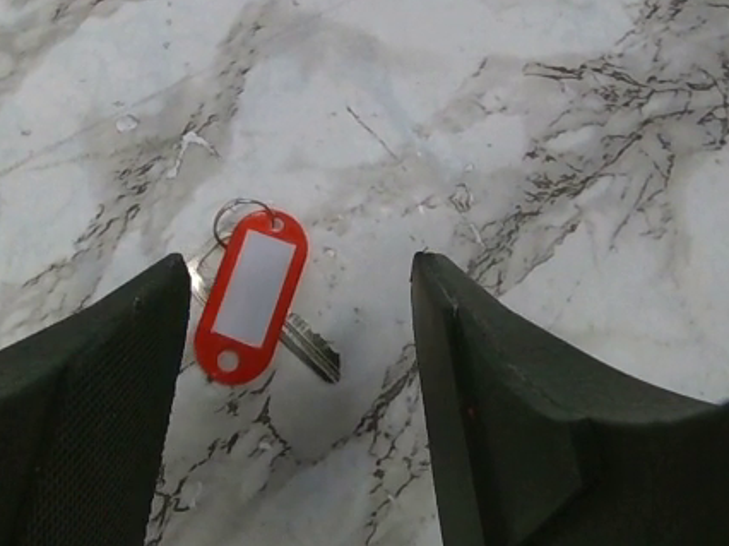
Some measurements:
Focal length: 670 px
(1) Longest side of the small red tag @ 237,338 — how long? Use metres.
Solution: Approx. 0.049 m
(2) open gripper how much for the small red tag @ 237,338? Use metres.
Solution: Approx. 0.022 m
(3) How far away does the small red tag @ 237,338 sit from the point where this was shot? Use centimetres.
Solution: Approx. 18.3 cm
